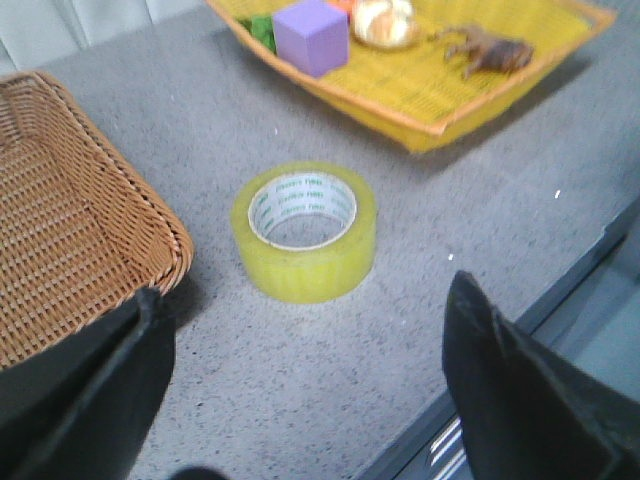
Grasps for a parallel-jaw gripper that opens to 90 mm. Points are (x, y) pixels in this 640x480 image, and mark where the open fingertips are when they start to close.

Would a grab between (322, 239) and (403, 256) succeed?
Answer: Yes

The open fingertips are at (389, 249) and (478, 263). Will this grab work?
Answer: No

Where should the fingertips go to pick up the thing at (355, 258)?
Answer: [[334, 230], [387, 222]]

